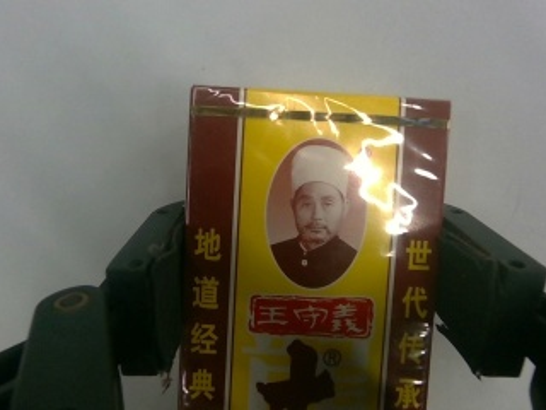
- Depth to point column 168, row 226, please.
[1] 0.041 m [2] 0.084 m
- 2
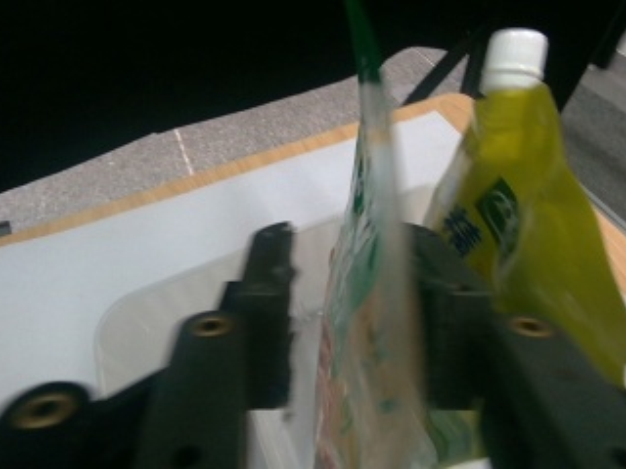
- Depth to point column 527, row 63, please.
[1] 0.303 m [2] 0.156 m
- 2
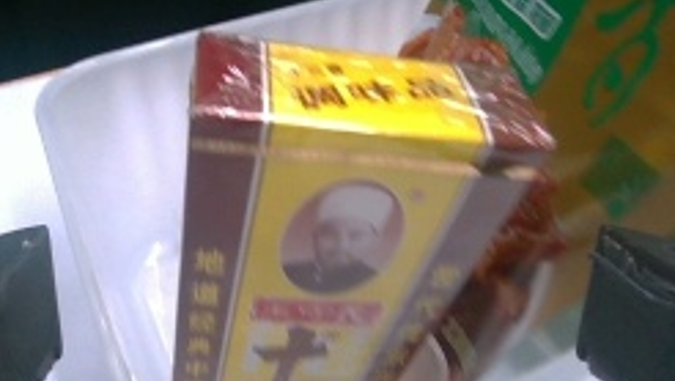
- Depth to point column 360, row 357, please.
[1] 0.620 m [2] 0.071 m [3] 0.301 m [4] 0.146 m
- 4
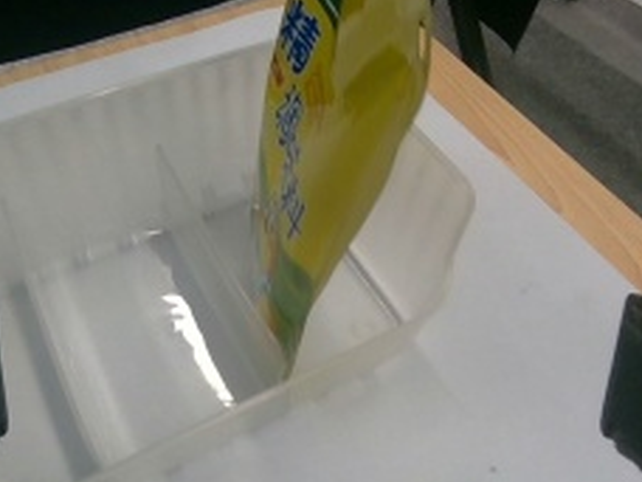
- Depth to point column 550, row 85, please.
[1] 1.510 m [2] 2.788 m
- 1
